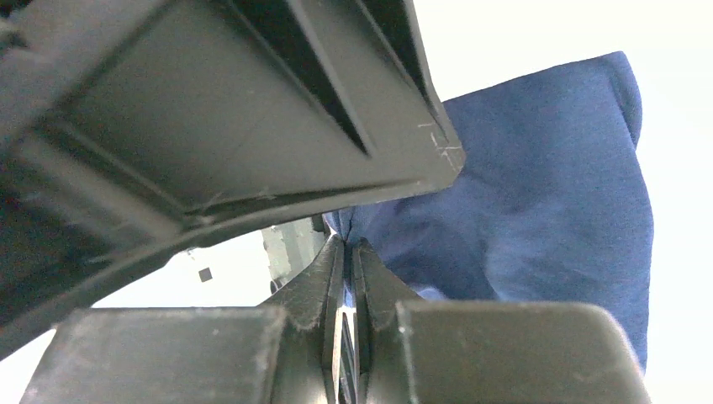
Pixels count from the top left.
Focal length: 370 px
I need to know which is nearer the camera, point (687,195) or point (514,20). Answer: It's point (687,195).
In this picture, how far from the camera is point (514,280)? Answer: About 15.7 cm.
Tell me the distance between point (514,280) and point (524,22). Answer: Approximately 10.4 cm.
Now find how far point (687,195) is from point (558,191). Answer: 3.6 cm
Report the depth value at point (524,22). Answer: Depth: 13.7 cm.
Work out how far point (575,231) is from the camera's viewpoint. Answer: The depth is 13.5 cm.
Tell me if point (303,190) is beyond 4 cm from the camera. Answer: yes
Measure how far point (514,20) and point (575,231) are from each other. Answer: About 8.4 cm apart.
